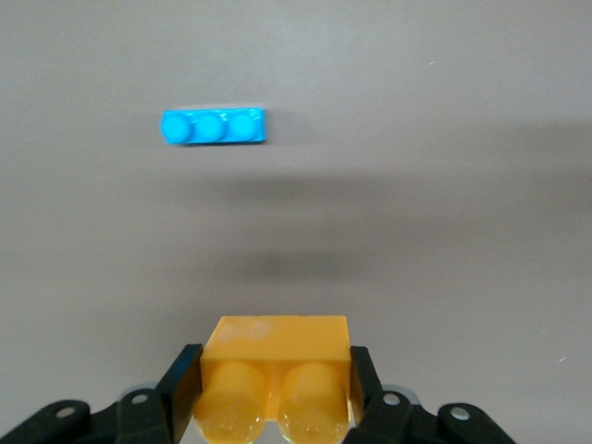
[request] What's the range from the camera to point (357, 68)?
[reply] around 36 cm
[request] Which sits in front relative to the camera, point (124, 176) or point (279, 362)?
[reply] point (279, 362)
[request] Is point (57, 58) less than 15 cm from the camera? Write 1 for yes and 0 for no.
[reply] 0
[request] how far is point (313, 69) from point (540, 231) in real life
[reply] around 32 cm
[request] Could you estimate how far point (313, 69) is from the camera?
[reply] around 36 cm
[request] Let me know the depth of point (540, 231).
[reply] around 42 cm
